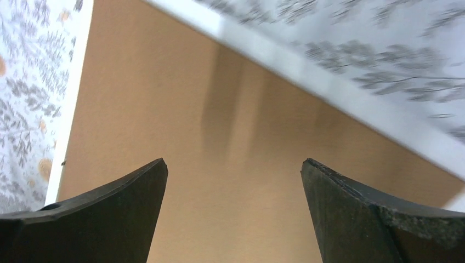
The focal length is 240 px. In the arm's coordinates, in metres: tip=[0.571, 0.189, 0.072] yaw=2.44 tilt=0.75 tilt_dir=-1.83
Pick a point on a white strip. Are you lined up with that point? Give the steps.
White strip: pixel (376, 112)
Going straight down, the gripper lands at: (261, 140)
Error right in the image ≈ 0.087 m
Error up in the image ≈ 0.029 m
Image right, in the arm's axes = (cos(yaw), sin(yaw)) = (cos(2.44), sin(2.44)) = (-0.764, 0.645)
Image up, in the arm's axes = (-sin(yaw), cos(yaw)) = (-0.645, -0.764)
Move = error right × image right + error up × image up = 0.087 × (-0.764, 0.645) + 0.029 × (-0.645, -0.764) = (-0.085, 0.034) m
Goal = tip + move = (0.571, 0.189) + (-0.085, 0.034) = (0.486, 0.223) m
Distance to move = √((-0.085)² + 0.034²) = 0.092 m
Lined up (within 0.02 m)? 0.092 ≥ 0.02, so no
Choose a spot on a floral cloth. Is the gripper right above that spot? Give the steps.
Floral cloth: pixel (39, 22)
Going straight down, the gripper lands at: (261, 140)
Error right in the image ≈ -0.269 m
Error up in the image ≈ 0.121 m
Image right, in the arm's axes = (cos(yaw), sin(yaw)) = (cos(2.44), sin(2.44)) = (-0.764, 0.645)
Image up, in the arm's axes = (-sin(yaw), cos(yaw)) = (-0.645, -0.764)
Move = error right × image right + error up × image up = -0.269 × (-0.764, 0.645) + 0.121 × (-0.645, -0.764) = (0.127, -0.266) m
Goal = tip + move = (0.571, 0.189) + (0.127, -0.266) = (0.698, -0.077) m
Distance to move = √(0.127² + (-0.266)²) = 0.295 m
Lined up (within 0.02 m)? 0.295 ≥ 0.02, so no
